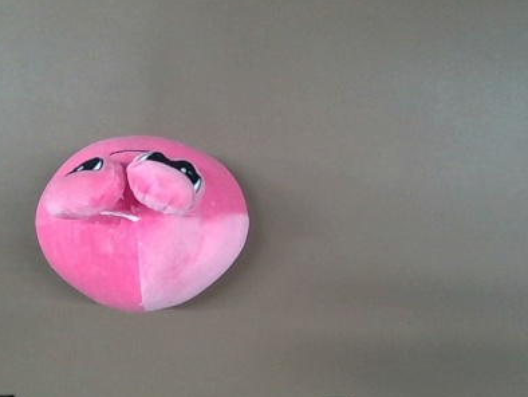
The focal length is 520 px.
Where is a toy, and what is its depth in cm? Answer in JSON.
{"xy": [142, 217], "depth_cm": 40.0}
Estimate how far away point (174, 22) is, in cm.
51.4
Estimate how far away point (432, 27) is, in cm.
50.9
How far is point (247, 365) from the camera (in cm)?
55.3
